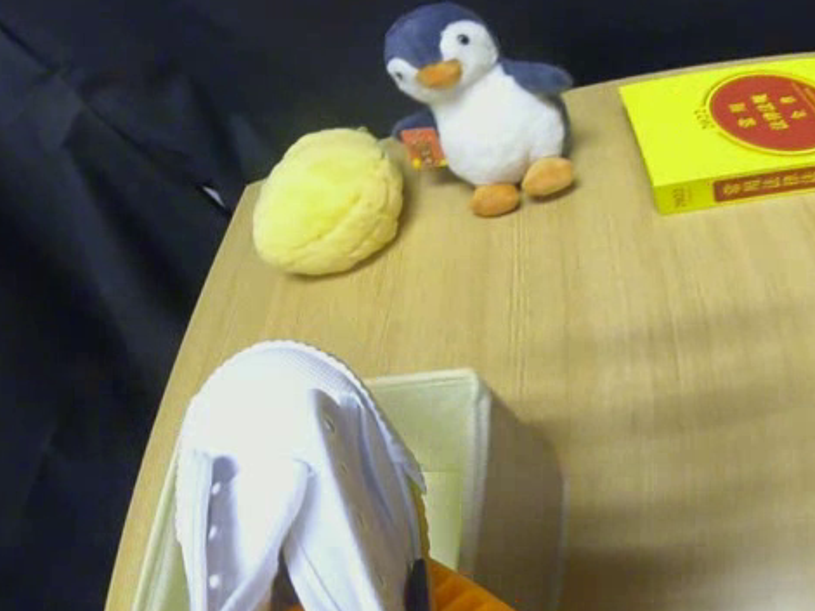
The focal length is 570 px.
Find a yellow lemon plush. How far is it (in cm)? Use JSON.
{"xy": [326, 209], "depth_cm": 49.8}
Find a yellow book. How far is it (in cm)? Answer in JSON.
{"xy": [772, 125], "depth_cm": 37.6}
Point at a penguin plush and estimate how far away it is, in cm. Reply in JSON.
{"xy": [495, 113], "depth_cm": 44.8}
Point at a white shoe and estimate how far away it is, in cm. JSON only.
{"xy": [295, 464], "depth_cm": 12.2}
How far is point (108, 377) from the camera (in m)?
0.94
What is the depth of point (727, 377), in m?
0.34
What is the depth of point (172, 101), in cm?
84.3
